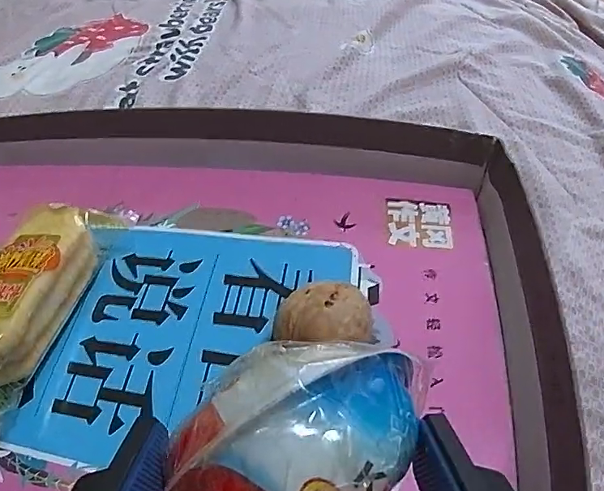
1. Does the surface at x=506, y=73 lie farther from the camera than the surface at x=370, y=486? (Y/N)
Y.
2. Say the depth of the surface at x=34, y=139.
Looks like 25.6 cm.
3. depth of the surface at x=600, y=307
It's about 19.2 cm away.
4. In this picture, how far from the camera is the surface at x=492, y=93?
It's about 32.2 cm away.
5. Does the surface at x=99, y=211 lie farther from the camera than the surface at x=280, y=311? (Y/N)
Y.
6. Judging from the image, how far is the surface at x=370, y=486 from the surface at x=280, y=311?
It's about 7.9 cm.
